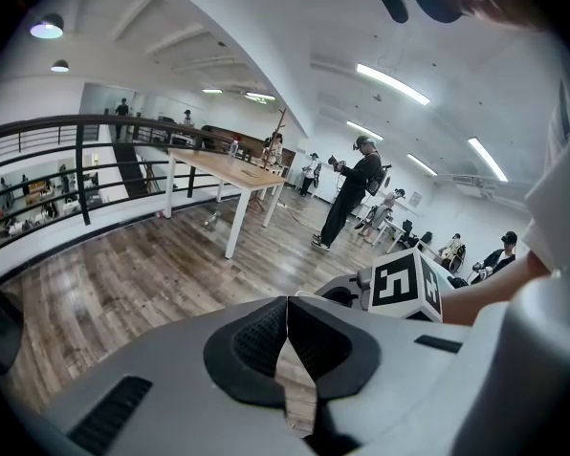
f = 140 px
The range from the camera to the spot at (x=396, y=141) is 384.8 cm.
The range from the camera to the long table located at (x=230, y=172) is 105.7 cm.
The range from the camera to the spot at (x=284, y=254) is 173.5 cm.
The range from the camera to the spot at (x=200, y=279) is 100.2 cm.
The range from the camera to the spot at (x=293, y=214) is 305.5 cm.
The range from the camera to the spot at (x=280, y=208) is 310.0 cm.
